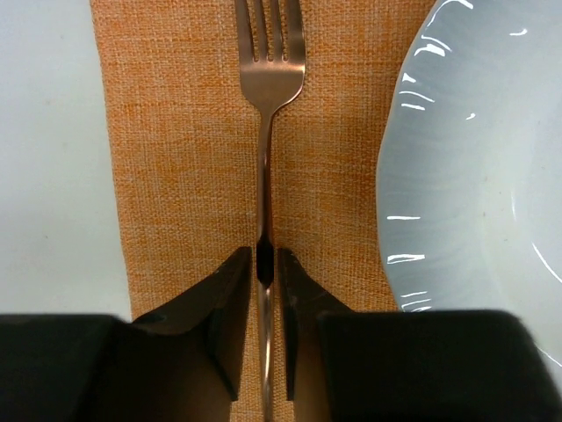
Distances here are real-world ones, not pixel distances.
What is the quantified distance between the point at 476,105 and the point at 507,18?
2.0 centimetres

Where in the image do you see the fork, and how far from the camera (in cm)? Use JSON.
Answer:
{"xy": [268, 88], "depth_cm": 13.3}

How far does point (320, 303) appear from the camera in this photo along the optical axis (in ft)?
0.278

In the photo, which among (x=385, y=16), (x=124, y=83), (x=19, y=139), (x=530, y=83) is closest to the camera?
(x=530, y=83)

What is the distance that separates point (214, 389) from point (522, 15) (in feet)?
0.358

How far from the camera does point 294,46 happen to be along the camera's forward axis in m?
0.127

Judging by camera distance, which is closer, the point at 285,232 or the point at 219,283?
the point at 219,283

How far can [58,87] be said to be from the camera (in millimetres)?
176

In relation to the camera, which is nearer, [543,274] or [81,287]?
[543,274]

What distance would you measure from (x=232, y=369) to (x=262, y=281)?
69 mm

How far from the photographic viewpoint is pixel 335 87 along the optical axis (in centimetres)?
12.7

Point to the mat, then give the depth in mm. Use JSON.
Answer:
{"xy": [176, 158], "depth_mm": 149}

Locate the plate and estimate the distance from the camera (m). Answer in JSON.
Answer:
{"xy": [474, 176], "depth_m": 0.096}

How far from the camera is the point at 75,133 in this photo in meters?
0.180

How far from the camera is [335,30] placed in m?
0.121

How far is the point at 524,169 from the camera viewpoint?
0.342ft

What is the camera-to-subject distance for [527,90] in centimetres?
9.3

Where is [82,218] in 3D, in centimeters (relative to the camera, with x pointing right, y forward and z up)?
(-11.4, 19.4, -0.1)

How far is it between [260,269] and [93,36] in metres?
0.134

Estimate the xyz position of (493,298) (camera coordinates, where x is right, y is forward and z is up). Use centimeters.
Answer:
(6.4, 10.3, -2.5)
